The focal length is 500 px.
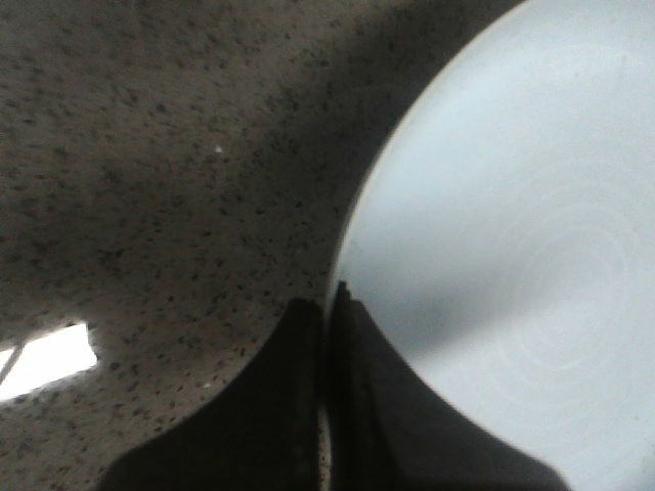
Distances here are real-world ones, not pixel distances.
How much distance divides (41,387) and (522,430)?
153mm

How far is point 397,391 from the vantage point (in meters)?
0.080

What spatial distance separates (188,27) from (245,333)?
0.334 ft

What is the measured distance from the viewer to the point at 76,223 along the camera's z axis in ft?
0.503

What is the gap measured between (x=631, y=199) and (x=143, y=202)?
15.7cm

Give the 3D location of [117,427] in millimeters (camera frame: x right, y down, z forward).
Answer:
(-67, 65, 160)

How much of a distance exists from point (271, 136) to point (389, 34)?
0.185 feet

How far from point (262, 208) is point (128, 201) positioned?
0.137 feet

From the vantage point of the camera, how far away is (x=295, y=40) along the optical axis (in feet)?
0.557

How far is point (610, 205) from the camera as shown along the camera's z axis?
0.531ft

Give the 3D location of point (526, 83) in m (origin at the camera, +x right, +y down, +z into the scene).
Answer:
(0.055, -0.039, 0.141)

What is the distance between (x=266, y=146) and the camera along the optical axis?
0.168 m

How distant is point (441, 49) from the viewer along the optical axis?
185 mm

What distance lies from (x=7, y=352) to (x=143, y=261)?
0.150 ft

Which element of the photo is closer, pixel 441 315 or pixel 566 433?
pixel 441 315

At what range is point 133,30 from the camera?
0.156m

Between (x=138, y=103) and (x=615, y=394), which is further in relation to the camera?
(x=615, y=394)

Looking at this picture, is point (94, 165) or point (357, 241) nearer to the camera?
point (357, 241)

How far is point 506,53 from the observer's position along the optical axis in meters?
0.135

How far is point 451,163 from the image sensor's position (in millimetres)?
139

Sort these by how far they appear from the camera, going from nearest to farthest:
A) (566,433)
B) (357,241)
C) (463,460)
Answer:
1. (463,460)
2. (357,241)
3. (566,433)

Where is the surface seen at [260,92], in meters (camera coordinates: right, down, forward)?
(-0.023, -0.043, 0.167)

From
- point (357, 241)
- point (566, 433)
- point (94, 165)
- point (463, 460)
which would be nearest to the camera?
point (463, 460)
